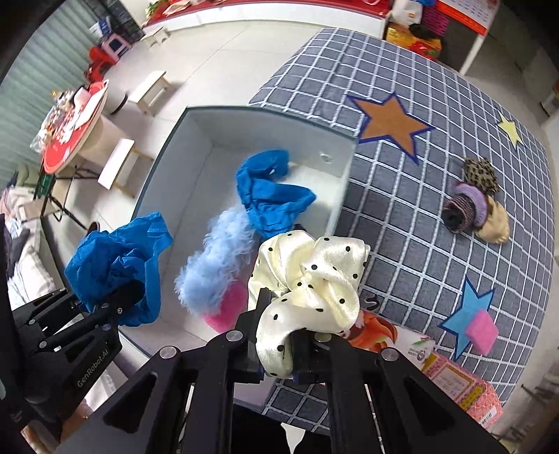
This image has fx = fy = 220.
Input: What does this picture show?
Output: It shows black grippers holding scrunched fabric items above a pale bin on a checked table decorated with stars.
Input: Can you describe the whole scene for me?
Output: Black gripper arms reach over a table with a grey checked covering and a pale grey bin, holding a cream spotted piece of fabric and a blue one. More soft, colourful items lie in the bin, while star shapes, a group of scrunched fabrics and a pink piece sit on the table. The background has a pale tiled floor, small stools and a round red-topped table.
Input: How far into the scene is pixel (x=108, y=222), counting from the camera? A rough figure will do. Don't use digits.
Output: One hundred centimetres.
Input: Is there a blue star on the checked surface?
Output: Yes, there is.
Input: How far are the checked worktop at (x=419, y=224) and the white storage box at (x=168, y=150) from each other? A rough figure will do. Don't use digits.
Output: Thirty-four centimetres.
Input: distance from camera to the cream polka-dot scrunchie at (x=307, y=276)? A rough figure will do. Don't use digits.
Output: Ten centimetres.
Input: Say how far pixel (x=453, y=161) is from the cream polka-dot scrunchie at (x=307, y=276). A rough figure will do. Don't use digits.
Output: Thirty-five centimetres.
